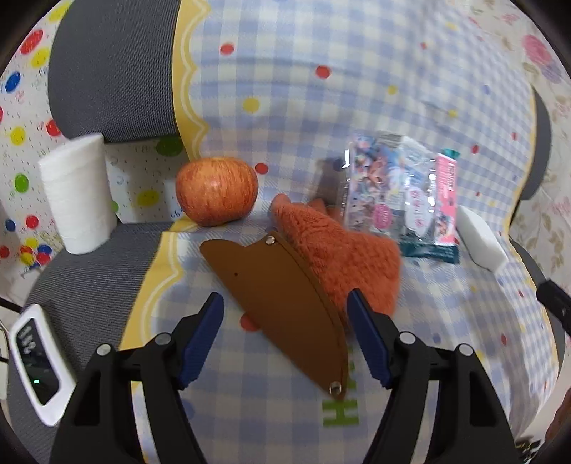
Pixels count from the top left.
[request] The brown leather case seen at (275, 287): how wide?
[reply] 4.8 cm.
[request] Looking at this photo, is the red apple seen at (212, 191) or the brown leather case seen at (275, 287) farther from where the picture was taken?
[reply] The red apple.
